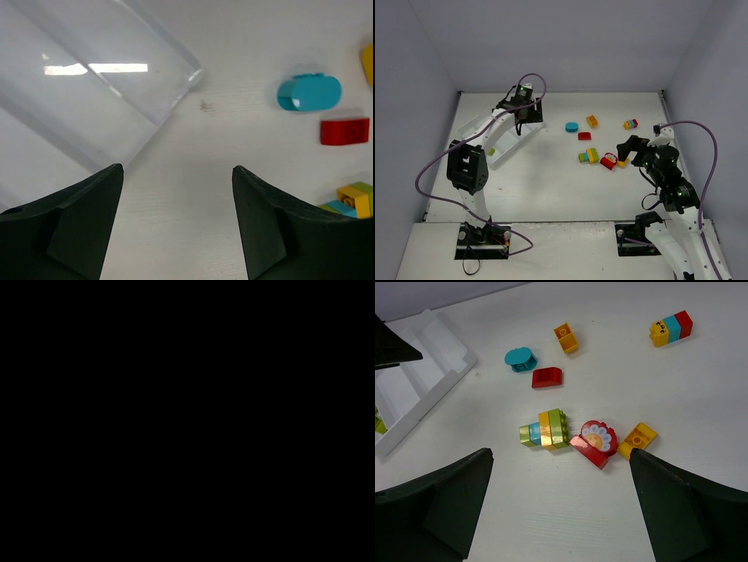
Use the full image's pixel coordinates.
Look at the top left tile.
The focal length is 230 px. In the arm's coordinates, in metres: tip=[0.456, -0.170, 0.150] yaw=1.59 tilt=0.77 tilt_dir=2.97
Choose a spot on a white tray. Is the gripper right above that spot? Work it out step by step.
White tray: at (116, 87)
Spot straight below the gripper: (160, 144)
Gap right in the picture ~ -0.048 m
Gap up in the picture ~ 0.065 m
Picture right, in the arm's axes = (cos(yaw), sin(yaw)) = (cos(1.59), sin(1.59)) = (-0.019, 1.000)
Picture up, in the arm's axes = (-sin(yaw), cos(yaw)) = (-1.000, -0.019)
Move = gap right * picture right + gap up * picture up = -0.048 * (-0.019, 1.000) + 0.065 * (-1.000, -0.019) = (-0.064, -0.049) m
Goal = tip + move = (0.456, -0.170) + (-0.064, -0.049) = (0.392, -0.219) m
Length of the move = sqrt((-0.064)**2 + (-0.049)**2) = 0.081 m
Lined up (within 0.02 m)? 0.081 >= 0.02, so no
